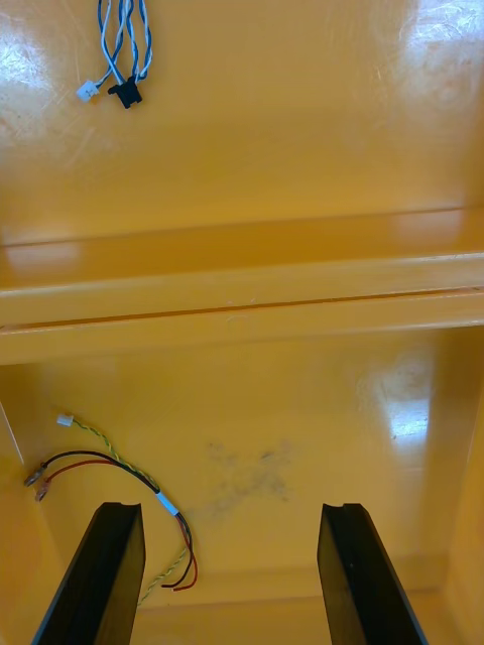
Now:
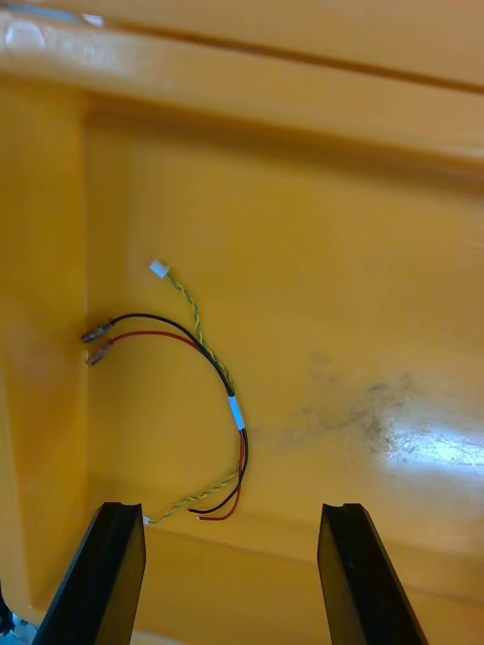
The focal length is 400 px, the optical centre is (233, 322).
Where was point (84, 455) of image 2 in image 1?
[59, 569]
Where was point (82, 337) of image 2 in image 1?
[24, 482]
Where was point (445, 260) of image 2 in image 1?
[275, 356]
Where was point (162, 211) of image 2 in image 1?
[52, 378]
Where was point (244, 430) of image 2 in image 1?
[179, 514]
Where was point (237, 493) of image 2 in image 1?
[193, 562]
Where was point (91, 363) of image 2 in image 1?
[39, 499]
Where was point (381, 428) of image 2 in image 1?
[284, 482]
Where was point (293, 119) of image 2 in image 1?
[87, 355]
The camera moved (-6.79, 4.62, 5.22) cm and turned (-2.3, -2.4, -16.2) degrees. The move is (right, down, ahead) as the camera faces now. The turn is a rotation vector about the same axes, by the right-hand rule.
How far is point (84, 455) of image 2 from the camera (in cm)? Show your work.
Same point in image 1: (59, 569)
Lens distortion: too large to triangulate
Depth: about 25.8 cm
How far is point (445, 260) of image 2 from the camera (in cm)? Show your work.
Same point in image 1: (275, 356)
Lens distortion: small
Corrected for the turn = (275, 356) rotated by (2.3, 2.4, 16.2) degrees = (283, 353)
Disparity in x = 283 - 445 = -162 px
Pixels from centre = 283 - 233 = 50 px
Depth = (focal length * move right - pixels from centre * move ahead) / disparity = (400 * (-6.79) - 50 * 5.22) / (-162) = (-2716 - 261) / (-162) = -2977 / (-162) = 18.4 cm
